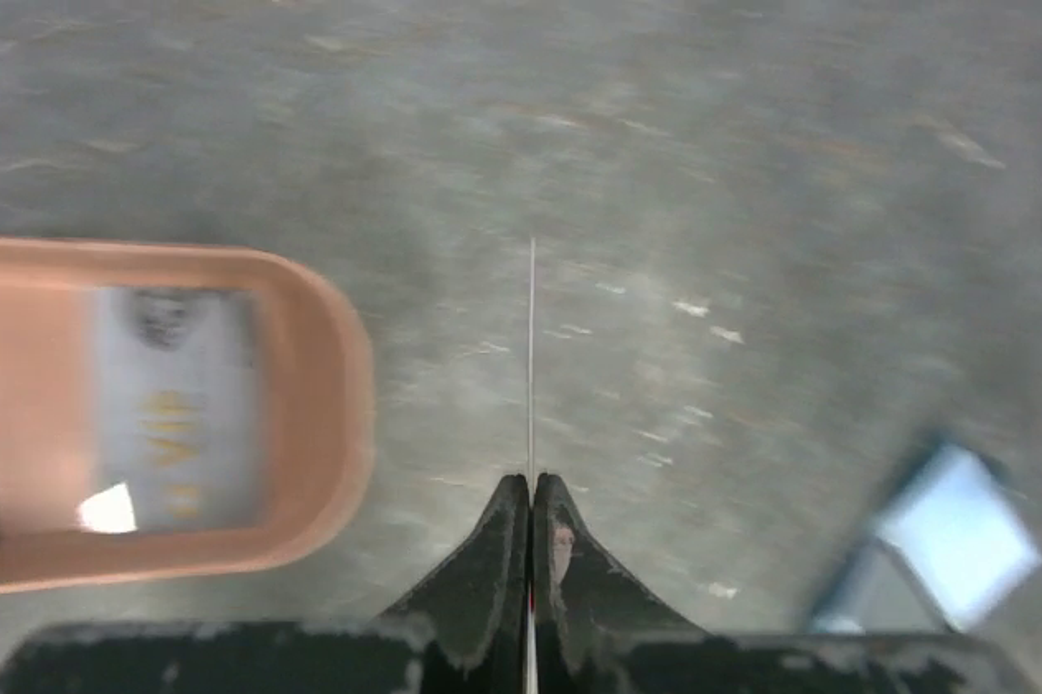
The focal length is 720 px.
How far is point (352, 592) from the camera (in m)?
0.280
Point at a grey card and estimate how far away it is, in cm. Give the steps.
Position in the image: (177, 355)
Endpoints: (174, 287), (174, 529)
Apparent span = 529 - 287 = 242 px
True span: about 8.5 cm
Distance from the camera = focal length * true span / apparent span = 720 * 8.5 / 242 = 25.3 cm
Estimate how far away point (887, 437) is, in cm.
40.9
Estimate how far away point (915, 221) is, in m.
0.414
